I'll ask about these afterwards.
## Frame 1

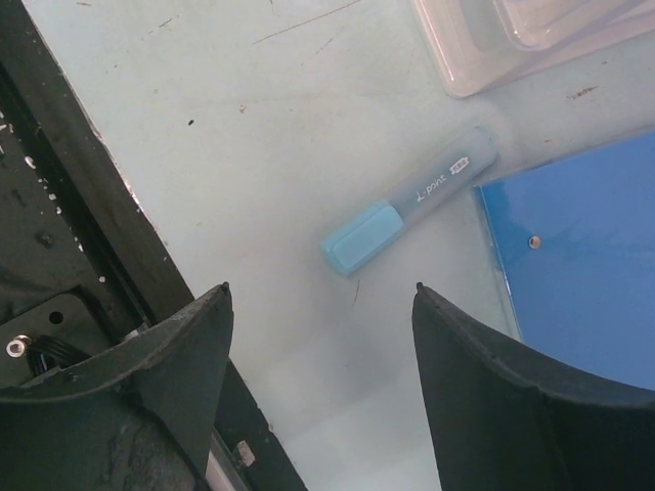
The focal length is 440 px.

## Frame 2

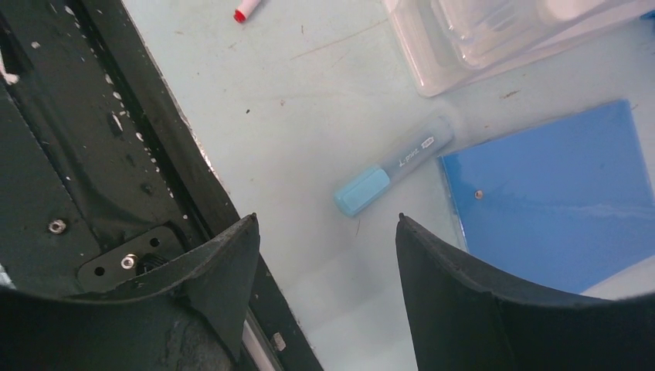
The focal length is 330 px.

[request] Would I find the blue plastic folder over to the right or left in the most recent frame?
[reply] right
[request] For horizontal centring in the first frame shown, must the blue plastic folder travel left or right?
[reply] left
